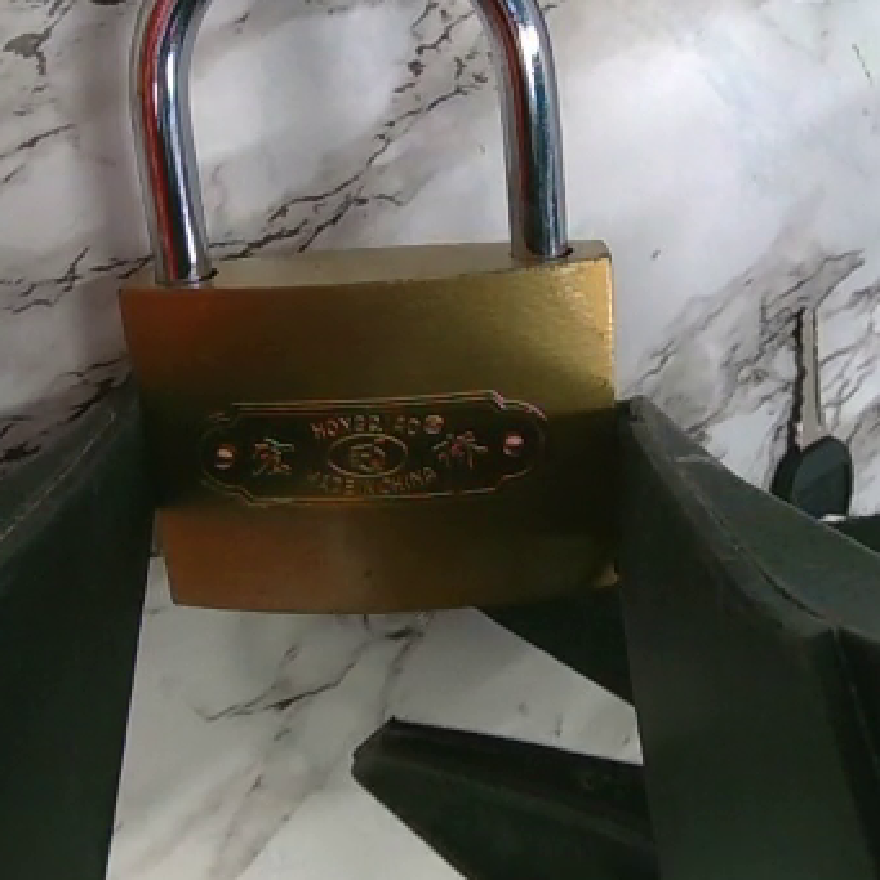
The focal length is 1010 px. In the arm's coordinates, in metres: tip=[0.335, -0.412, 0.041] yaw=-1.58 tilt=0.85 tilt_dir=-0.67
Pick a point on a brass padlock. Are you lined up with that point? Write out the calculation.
Brass padlock: pixel (383, 421)
Going straight down, the gripper lands at: (389, 418)
Error right in the image ≈ -0.007 m
Error up in the image ≈ 0.004 m
Image right, in the arm's axes = (cos(yaw), sin(yaw)) = (cos(-1.58), sin(-1.58)) = (-0.009, -1.000)
Image up, in the arm's axes = (-sin(yaw), cos(yaw)) = (1.000, -0.009)
Move = error right × image right + error up × image up = -0.007 × (-0.009, -1.000) + 0.004 × (1.000, -0.009) = (0.004, 0.007) m
New position = tip + move = (0.335, -0.412) + (0.004, 0.007) = (0.339, -0.405) m
Length of the move = √(0.004² + 0.007²) = 0.008 m
Lined up (within 0.02 m)? 0.008 < 0.02, so yes
